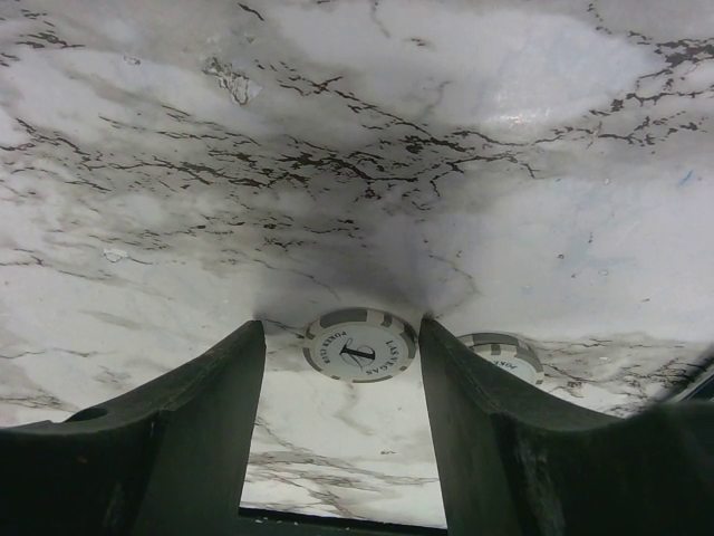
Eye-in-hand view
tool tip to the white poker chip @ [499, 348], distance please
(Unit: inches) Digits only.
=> 2.1
